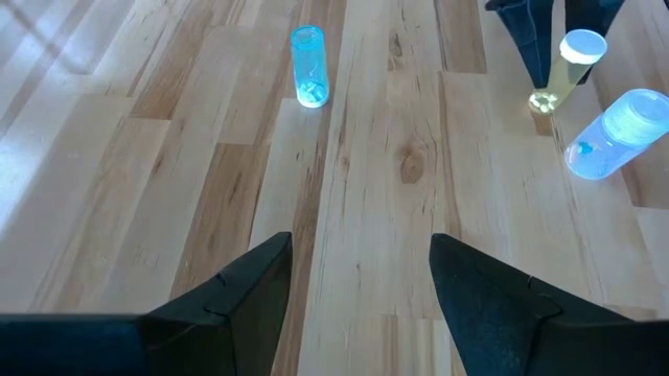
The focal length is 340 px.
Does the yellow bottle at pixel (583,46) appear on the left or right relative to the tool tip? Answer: right
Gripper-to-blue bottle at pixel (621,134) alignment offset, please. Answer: right: 163 mm and up: 18 mm
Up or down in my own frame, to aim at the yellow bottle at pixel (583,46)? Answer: up
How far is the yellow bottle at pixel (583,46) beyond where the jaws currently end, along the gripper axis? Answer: 147 mm
